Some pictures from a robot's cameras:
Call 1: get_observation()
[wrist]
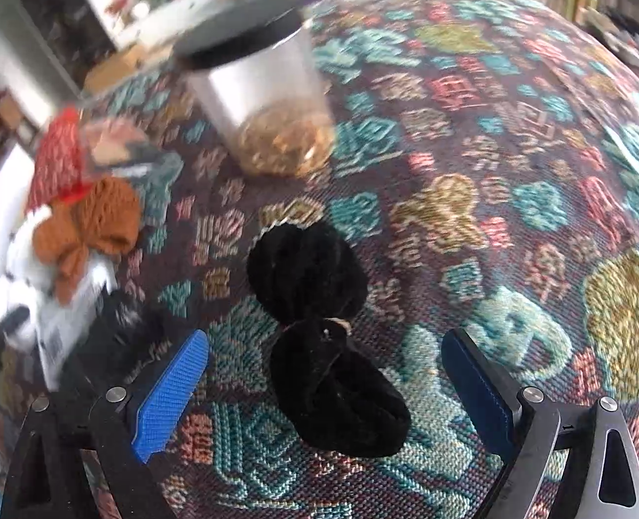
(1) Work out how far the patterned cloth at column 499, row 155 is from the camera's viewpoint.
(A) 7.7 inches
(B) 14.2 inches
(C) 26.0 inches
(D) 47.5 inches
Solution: A
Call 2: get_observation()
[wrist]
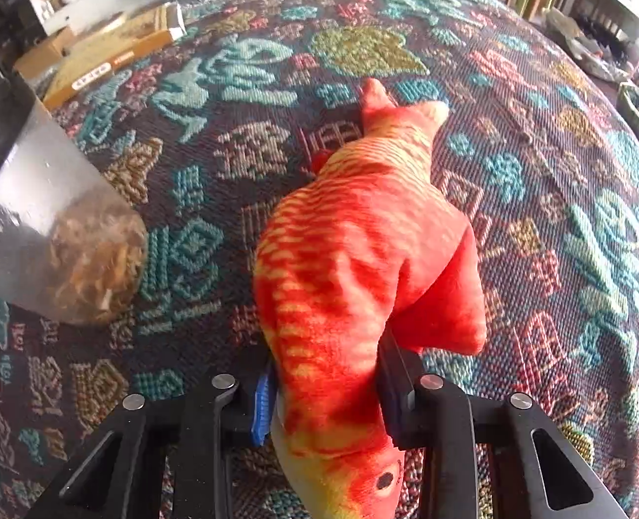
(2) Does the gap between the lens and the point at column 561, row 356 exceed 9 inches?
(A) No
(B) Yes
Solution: A
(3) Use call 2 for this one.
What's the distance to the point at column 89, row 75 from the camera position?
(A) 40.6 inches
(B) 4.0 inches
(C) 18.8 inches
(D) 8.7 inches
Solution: D
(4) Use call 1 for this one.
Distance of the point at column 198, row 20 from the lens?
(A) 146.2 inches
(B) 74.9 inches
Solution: B
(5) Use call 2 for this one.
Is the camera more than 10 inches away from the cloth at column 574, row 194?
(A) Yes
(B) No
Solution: B
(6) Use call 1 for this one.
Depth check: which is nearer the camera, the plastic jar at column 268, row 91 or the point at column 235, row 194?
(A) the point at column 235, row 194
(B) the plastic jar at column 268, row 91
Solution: B
